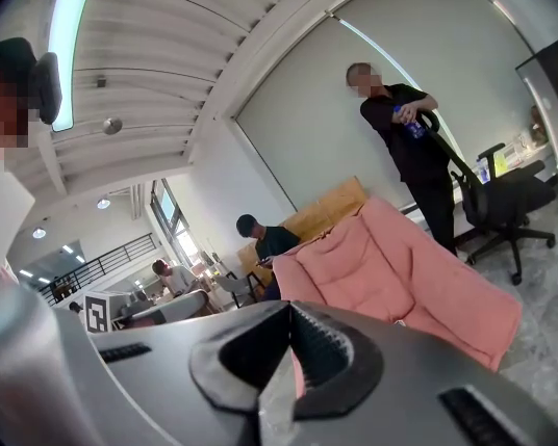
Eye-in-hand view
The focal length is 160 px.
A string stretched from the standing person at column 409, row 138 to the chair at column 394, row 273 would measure 0.80 metres.
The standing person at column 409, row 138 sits 0.69 metres from the camera.
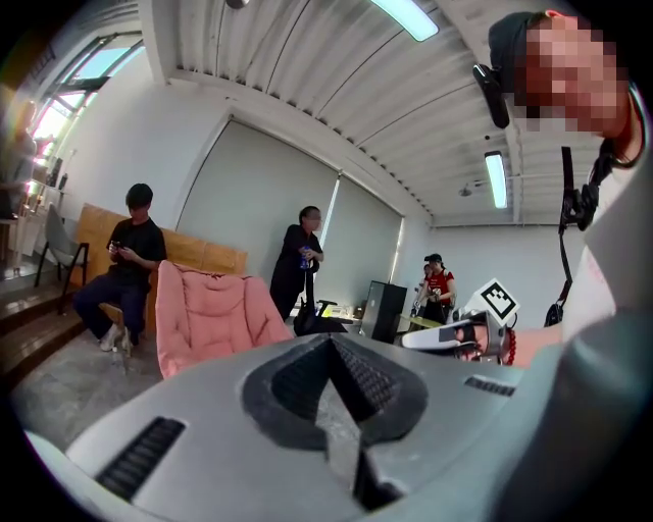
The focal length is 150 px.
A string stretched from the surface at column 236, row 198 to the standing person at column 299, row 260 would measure 1.03 metres.
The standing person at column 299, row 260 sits 1.44 metres from the camera.
